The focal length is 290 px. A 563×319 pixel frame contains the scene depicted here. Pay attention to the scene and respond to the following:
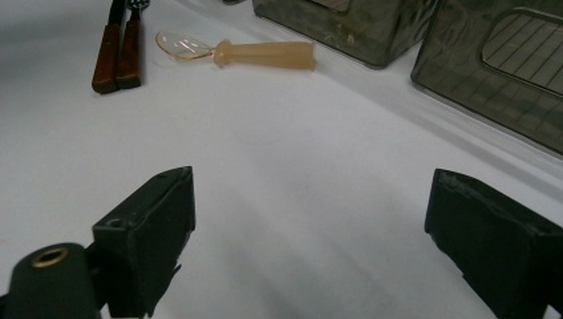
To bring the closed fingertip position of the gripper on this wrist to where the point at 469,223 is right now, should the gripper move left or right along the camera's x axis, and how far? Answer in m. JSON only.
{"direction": "right", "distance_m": 0.040}

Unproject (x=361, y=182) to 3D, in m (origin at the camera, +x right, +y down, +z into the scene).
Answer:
(0.042, 0.012, 0.152)

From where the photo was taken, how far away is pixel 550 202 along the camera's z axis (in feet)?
0.457

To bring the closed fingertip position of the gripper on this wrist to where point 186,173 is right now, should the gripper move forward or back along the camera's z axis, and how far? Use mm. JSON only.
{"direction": "back", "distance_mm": 28}

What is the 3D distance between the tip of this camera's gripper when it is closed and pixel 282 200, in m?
0.039

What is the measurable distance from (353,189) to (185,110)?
123 mm

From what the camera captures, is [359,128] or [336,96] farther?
[336,96]

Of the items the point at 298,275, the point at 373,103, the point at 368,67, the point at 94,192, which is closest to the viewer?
the point at 298,275

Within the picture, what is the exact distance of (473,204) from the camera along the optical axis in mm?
74

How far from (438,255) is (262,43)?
7.31 inches

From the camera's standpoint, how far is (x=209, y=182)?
6.18 inches

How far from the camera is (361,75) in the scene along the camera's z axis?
212 mm

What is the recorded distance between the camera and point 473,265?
0.242ft

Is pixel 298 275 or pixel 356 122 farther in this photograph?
pixel 356 122

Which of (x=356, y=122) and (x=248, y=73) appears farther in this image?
(x=248, y=73)

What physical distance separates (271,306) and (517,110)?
168 mm

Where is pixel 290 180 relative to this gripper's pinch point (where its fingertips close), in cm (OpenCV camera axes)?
(-0.4, 0.5, 4.3)

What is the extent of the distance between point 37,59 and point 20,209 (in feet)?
0.555

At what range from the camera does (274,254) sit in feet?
0.425

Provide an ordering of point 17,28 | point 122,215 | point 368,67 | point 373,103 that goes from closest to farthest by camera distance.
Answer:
1. point 122,215
2. point 373,103
3. point 368,67
4. point 17,28

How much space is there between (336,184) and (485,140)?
0.094 meters

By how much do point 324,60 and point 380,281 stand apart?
16.6 centimetres

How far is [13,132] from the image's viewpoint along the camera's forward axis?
0.635ft

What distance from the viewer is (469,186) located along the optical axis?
7.7cm

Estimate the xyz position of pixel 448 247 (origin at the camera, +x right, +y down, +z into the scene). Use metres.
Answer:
(0.049, 0.026, 0.083)

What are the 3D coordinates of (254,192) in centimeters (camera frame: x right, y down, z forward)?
(-1.4, 1.7, 15.2)

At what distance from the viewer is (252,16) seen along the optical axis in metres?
0.281
